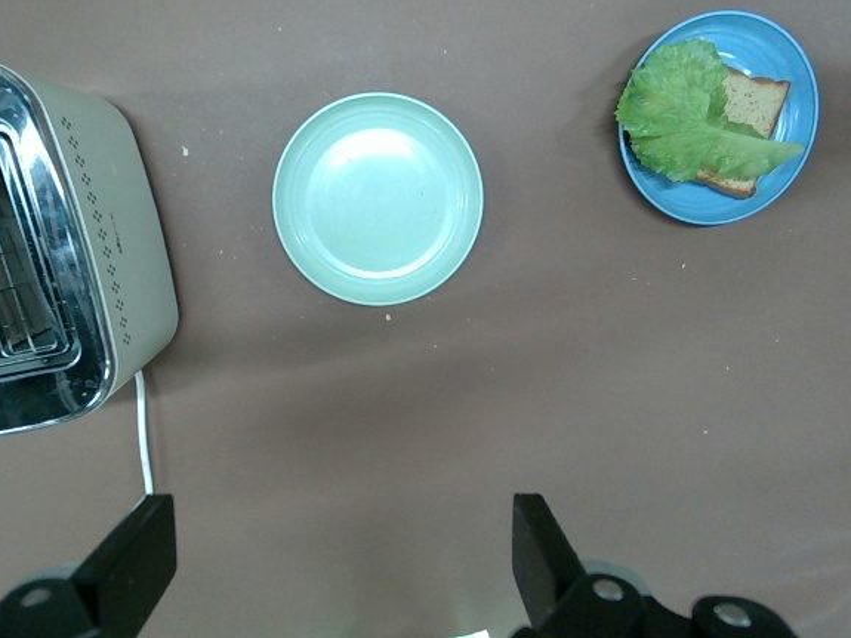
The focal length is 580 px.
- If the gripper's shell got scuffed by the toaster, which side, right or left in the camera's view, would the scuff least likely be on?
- Right
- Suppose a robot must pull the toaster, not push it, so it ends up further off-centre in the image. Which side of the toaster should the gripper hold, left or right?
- Left
